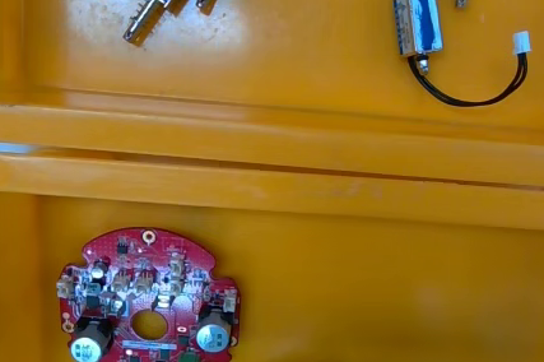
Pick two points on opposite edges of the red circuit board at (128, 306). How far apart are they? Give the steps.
Actual size ≈ 9.0 cm
Edges: (60, 306), (238, 306)
Size in pixels = 238 − 60 = 178 px
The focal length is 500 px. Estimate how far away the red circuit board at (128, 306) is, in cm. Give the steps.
Distance = focal length × actual size / size in pixels = 500 × 9.0 / 178 = 25.3 cm
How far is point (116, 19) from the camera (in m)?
0.24
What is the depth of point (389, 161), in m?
0.18
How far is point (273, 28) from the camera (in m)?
0.24
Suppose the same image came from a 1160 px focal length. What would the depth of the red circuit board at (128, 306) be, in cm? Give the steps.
Distance = focal length × actual size / size in pixels = 1160 × 9.0 / 178 = 58.7 cm
